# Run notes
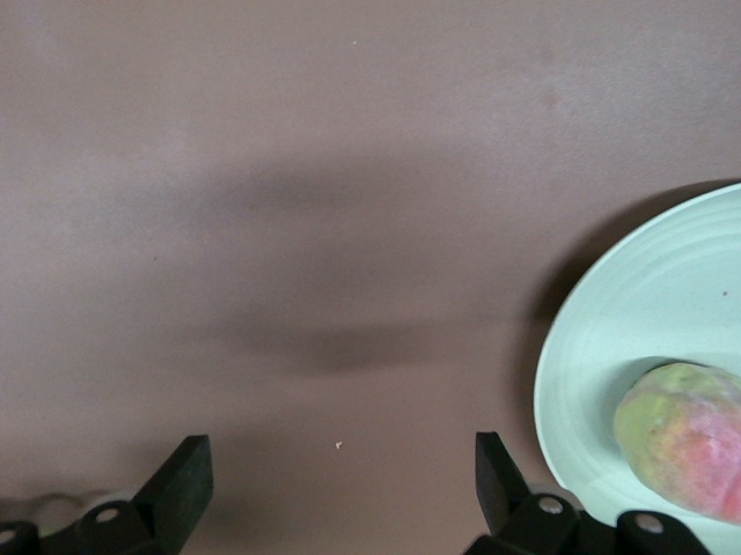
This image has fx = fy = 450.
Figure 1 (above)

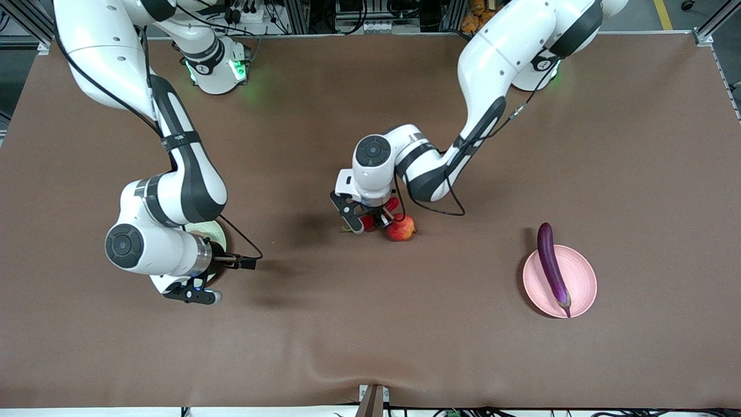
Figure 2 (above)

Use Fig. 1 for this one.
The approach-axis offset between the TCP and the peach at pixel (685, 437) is 4.5 cm.
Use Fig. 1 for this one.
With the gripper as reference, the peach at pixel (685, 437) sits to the right.
